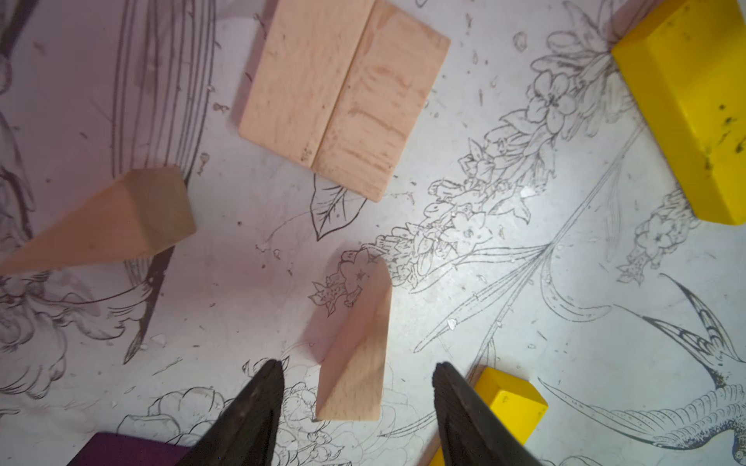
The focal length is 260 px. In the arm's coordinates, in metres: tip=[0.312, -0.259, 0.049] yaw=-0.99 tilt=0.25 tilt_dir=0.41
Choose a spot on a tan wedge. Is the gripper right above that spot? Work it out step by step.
Tan wedge: pixel (355, 351)
Spot straight below the gripper: (360, 360)
Gap right in the picture ≈ -0.001 m
Gap up in the picture ≈ 0.003 m
Picture right, in the arm's axes = (cos(yaw), sin(yaw)) = (cos(-0.99), sin(-0.99)) = (0.549, -0.836)
Picture up, in the arm's axes = (-sin(yaw), cos(yaw)) = (0.836, 0.549)
Move = gap right × picture right + gap up × picture up = -0.001 × (0.549, -0.836) + 0.003 × (0.836, 0.549) = (0.002, 0.002) m
New position = tip + move = (0.312, -0.259) + (0.002, 0.002) = (0.314, -0.257) m
Length of the move = √(0.002² + 0.002²) = 0.003 m
Lined up (within 0.02 m)? 0.003 < 0.02, so yes
